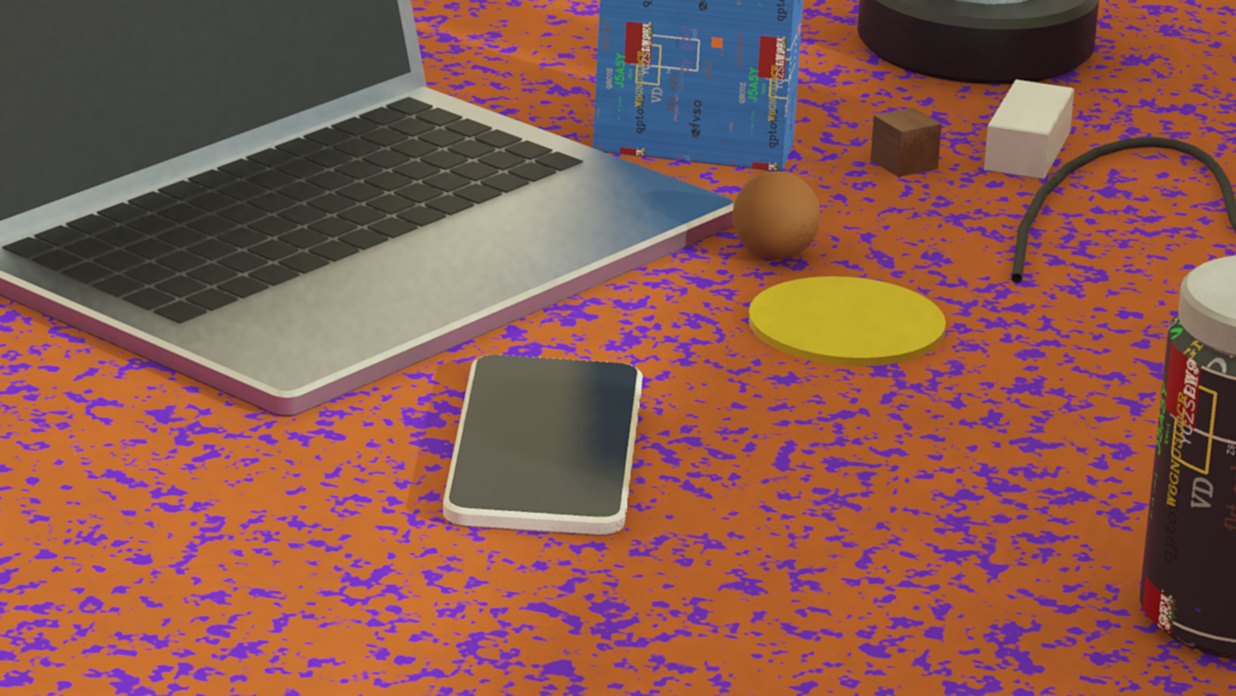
How much distance separates the camera from the box at column 1028, row 129? [m] A rough figure will do. 2.1m or so.
How far off is the coaster at column 847, row 321 from whoever took this picture? [m] A rough figure will do. 1.9m.
How far off is the spot at pixel column 348, row 215 from whoever took this picture? [m] A rough figure will do. Maybe 2.0m.
I need the actual distance from the box at column 1028, row 129 to the ball at column 776, row 215, not the on-screen one. [m] A rough figure will do. Around 0.2m.
the block at column 906, row 142 further than 3.1m from cam
Reply YES or NO. NO
i need the depth for the ball at column 776, row 215
[m] A rough figure will do. Approximately 2.0m.
Compute the depth of the spot at pixel column 779, row 321 in camera coordinates. [m] A rough figure will do. Maybe 1.9m.
